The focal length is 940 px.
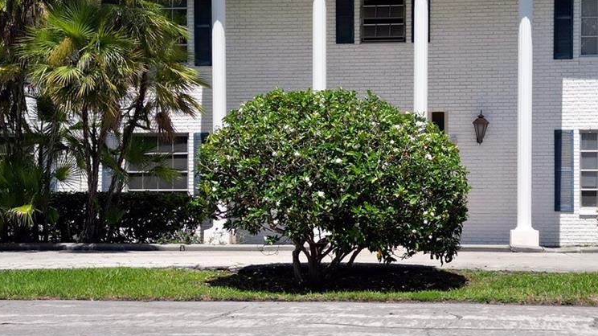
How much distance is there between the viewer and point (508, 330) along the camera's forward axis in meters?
9.20

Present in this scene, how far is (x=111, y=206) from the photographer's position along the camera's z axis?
66.7 feet

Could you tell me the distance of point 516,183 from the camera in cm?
2056

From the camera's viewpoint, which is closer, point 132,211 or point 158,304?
point 158,304

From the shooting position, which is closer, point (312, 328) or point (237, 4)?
point (312, 328)

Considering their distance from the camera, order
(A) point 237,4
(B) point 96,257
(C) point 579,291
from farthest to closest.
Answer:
(A) point 237,4 → (B) point 96,257 → (C) point 579,291

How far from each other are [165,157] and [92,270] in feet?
21.3

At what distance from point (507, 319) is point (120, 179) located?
38.3 ft

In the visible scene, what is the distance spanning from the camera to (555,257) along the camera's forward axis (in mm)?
16849

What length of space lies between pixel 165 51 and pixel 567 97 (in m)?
8.75

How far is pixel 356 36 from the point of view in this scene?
21.5m

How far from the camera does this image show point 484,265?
15210mm

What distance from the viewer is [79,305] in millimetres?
11751

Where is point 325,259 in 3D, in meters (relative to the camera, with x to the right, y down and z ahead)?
(0.52, 1.73, 17.71)

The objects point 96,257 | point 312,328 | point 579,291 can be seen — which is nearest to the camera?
point 312,328

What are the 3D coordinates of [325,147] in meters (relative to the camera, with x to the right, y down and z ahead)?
(0.35, -0.26, 12.07)

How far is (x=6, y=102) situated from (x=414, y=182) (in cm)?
1105

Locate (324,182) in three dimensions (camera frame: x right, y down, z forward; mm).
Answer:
(327, 180, 11925)

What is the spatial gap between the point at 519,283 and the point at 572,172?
8404 mm

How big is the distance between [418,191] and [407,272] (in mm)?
2395

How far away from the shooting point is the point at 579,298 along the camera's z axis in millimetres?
11177

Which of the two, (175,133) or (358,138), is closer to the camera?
(358,138)

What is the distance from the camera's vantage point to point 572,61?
2058cm
